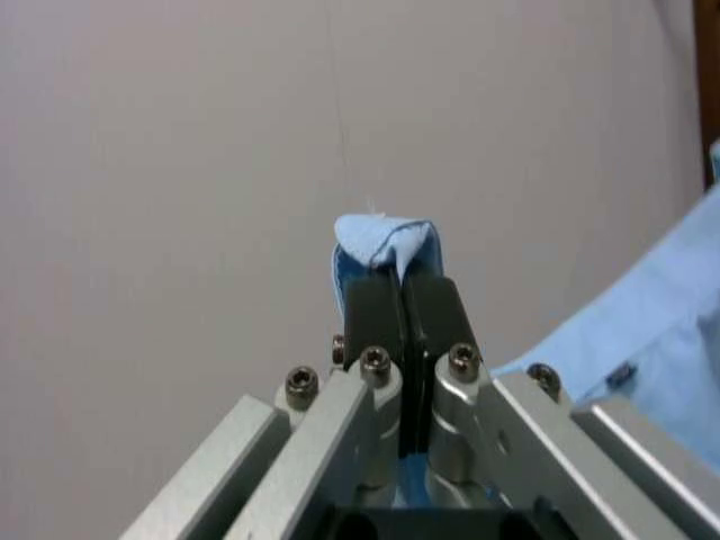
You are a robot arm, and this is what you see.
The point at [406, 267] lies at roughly 13.5 centimetres from the camera.
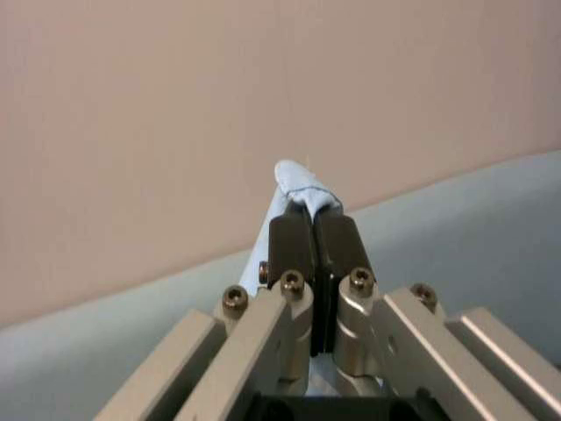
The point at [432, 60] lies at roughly 59.9 centimetres from the camera.
